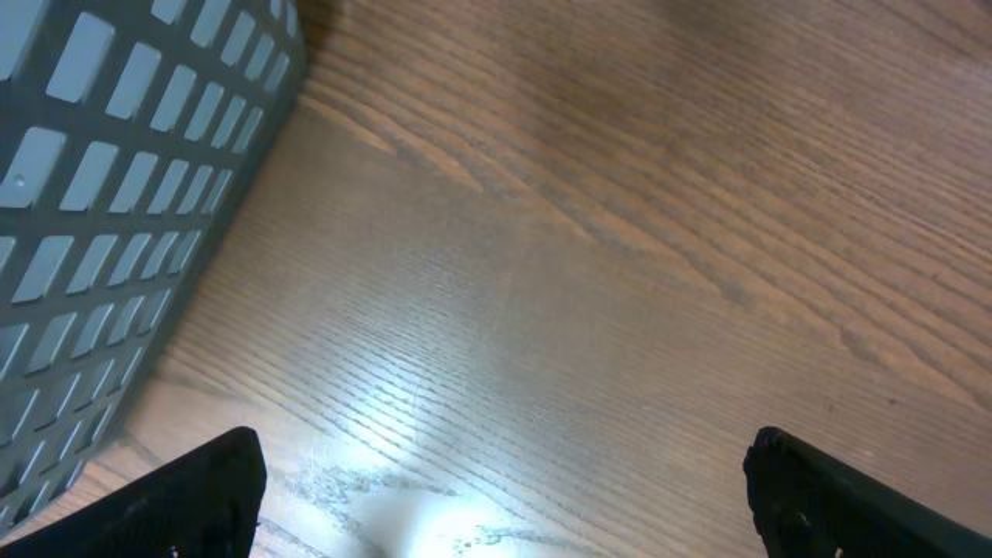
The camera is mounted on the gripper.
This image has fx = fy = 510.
How far ahead of the fingertips is the grey slatted basket at pixel (149, 84), measured along the gripper's pointing direction? A rough figure will do.
=> approx. 12 cm
need to line up on the grey slatted basket at pixel (149, 84), how much each way
A rough figure will do.
=> 12 cm to the left, 6 cm up
